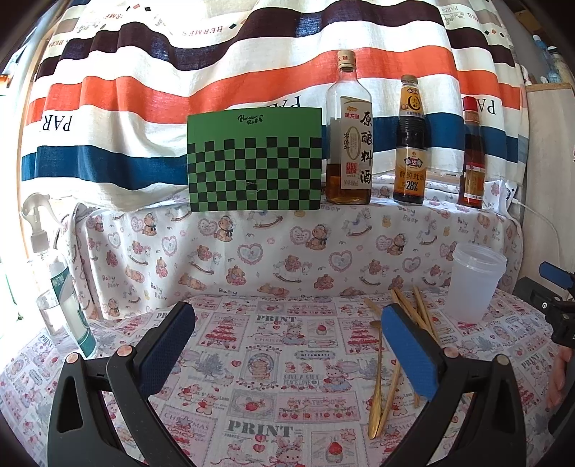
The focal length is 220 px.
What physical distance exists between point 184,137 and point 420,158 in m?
0.399

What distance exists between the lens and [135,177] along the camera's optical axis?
301 millimetres

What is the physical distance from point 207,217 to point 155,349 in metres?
0.251

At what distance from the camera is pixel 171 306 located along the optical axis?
0.319 metres

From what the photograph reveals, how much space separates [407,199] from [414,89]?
206 mm

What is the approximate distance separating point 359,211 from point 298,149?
123 mm

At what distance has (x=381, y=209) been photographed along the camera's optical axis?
0.303 m

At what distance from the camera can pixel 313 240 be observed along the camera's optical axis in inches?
12.17

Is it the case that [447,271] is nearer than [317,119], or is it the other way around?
[317,119]

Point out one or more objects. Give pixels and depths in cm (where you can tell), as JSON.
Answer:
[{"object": "slim gold metal spoon", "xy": [377, 384], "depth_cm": 17.0}, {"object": "green checkered box", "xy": [253, 160], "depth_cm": 25.5}, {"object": "red-capped brown bottle", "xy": [472, 158]}, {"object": "dark oyster sauce bottle", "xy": [412, 151], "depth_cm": 30.7}, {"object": "striped curtain", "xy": [179, 72], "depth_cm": 28.8}, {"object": "clear spray bottle", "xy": [54, 283]}]

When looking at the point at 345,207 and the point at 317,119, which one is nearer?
the point at 317,119

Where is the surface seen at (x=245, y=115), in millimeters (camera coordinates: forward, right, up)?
(235, -50, 151)

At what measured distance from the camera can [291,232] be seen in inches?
11.97

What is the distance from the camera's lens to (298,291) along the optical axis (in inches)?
12.99

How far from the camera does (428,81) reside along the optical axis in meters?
0.256

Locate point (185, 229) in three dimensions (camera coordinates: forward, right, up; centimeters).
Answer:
(30.0, -14.6, 1.6)

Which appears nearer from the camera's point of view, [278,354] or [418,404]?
[418,404]

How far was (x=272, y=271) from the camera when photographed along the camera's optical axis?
12.48 inches
